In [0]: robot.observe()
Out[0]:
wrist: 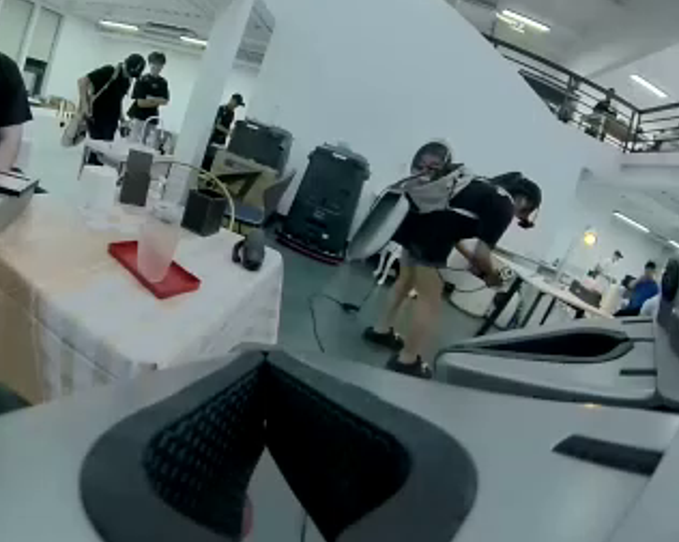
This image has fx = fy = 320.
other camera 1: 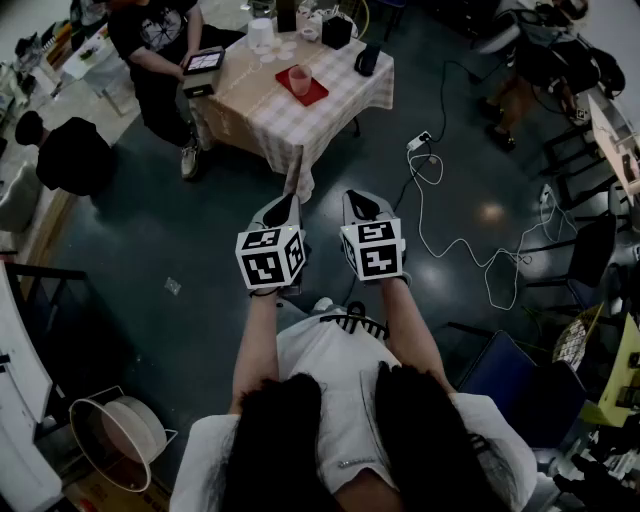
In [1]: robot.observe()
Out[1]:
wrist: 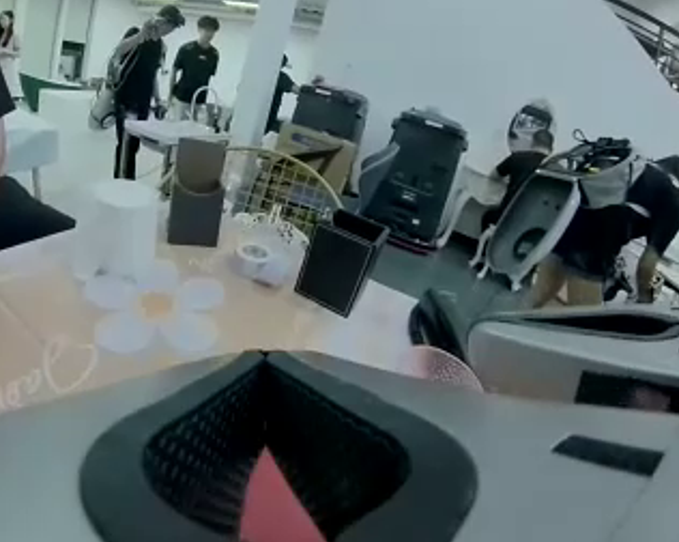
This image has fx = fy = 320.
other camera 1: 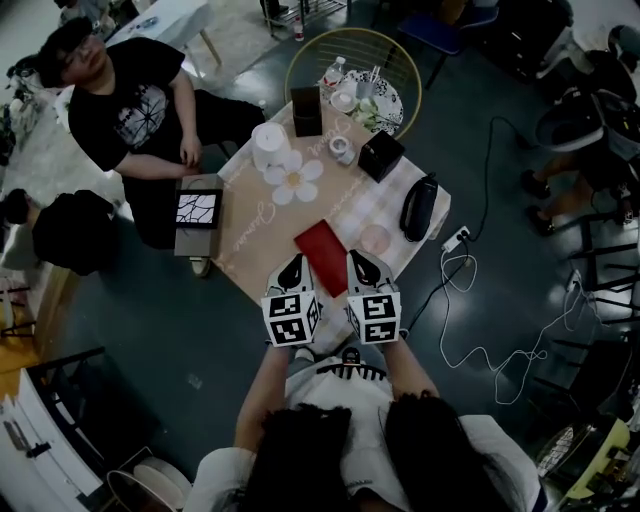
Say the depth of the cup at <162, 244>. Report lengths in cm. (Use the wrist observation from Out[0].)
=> 51 centimetres.
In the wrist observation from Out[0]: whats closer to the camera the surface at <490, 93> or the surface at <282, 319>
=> The surface at <282, 319>.
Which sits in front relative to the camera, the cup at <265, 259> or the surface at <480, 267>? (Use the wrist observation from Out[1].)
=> The cup at <265, 259>.
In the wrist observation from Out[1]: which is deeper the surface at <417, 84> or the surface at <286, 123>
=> The surface at <417, 84>.
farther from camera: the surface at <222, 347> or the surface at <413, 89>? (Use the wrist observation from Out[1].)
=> The surface at <413, 89>.
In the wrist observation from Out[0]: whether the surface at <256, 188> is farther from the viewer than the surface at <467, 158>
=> No.
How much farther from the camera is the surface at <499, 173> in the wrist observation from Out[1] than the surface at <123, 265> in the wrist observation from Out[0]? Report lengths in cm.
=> 199 centimetres.
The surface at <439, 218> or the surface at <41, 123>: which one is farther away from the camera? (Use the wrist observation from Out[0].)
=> The surface at <41, 123>.
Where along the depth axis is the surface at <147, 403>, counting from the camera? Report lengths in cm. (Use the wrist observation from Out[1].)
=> 7 centimetres.
